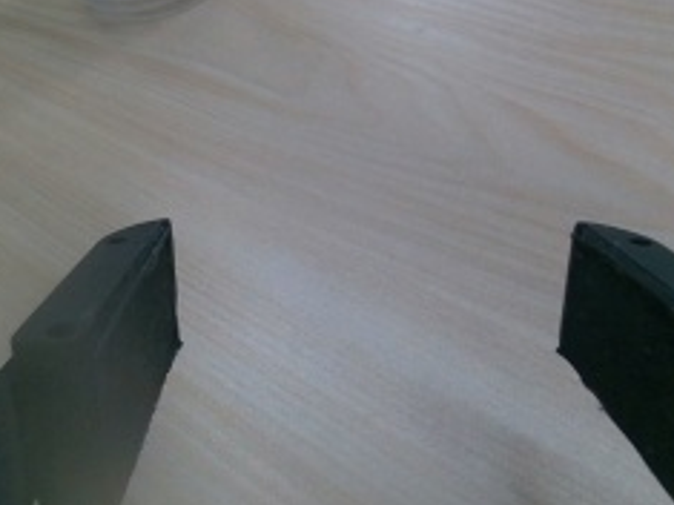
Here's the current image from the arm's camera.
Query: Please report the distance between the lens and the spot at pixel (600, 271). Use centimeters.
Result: 9.2 centimeters.
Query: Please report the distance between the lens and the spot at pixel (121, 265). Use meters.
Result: 0.084 meters.
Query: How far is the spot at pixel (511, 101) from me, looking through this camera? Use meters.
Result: 0.193 meters.
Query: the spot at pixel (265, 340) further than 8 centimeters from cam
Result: Yes.
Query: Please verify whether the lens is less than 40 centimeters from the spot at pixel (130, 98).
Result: Yes.
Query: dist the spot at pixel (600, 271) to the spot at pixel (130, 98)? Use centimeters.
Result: 17.9 centimeters.
